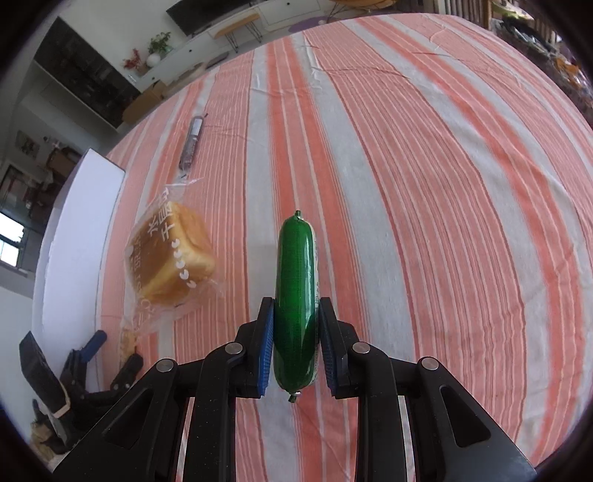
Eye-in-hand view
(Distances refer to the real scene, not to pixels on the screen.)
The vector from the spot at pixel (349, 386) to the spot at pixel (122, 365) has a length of 29 centimeters.
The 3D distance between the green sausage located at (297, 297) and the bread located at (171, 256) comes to 10 centimeters.
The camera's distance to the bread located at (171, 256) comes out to 14 centimeters.
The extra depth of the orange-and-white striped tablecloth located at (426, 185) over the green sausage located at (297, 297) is 4 centimeters.
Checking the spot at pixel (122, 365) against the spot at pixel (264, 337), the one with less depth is the spot at pixel (264, 337).
